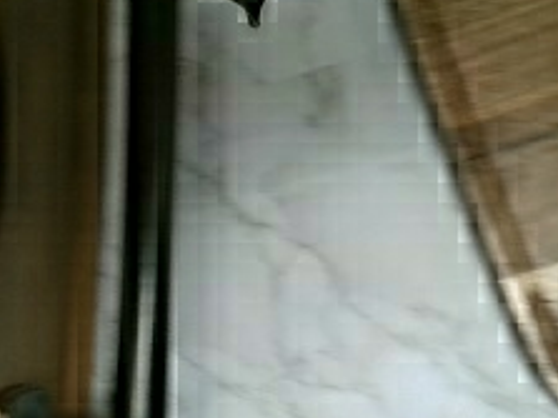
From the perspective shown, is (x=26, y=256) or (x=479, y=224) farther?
(x=479, y=224)

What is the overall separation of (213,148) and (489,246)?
0.141 meters

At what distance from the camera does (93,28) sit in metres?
0.380

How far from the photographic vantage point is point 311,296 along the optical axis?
14.75 inches

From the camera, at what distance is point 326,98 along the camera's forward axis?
1.250 feet

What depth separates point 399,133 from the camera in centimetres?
37.6

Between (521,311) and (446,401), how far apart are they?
0.056 meters

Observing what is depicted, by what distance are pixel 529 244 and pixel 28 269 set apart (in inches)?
8.59

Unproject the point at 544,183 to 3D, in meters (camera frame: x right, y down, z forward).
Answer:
(0.123, -0.012, 0.356)

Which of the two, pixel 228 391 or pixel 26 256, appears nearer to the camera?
pixel 26 256

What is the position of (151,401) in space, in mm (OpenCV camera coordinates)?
(-47, 72, 293)

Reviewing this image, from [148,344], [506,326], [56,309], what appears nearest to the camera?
[148,344]

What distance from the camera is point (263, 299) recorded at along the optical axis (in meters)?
0.377

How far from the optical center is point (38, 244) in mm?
316

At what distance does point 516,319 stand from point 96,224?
0.669 ft

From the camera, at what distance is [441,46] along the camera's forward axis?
366mm

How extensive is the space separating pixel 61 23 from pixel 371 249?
6.95 inches

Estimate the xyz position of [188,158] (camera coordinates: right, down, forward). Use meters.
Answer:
(-0.045, -0.025, 0.386)

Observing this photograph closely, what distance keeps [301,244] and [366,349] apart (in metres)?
0.059

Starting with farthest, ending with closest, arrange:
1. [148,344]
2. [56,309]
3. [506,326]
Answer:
[506,326]
[56,309]
[148,344]

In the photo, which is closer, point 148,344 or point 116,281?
point 148,344

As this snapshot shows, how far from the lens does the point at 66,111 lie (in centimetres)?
34.6

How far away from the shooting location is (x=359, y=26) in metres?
0.382
